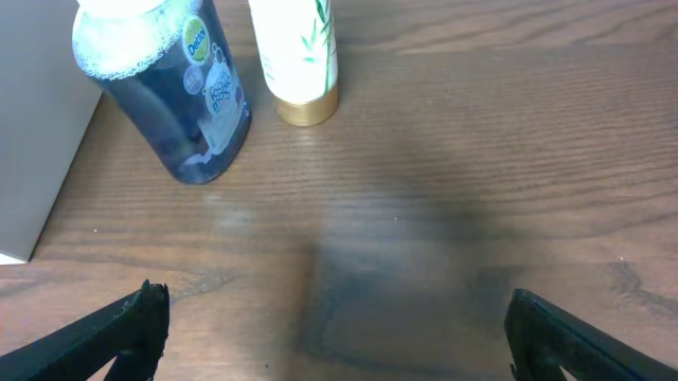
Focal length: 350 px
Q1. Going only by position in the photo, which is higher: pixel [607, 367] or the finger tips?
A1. the finger tips

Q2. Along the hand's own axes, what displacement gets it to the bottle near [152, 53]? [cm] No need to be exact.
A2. left 8cm / up 6cm / forward 9cm

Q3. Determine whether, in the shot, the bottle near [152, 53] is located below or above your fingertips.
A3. above

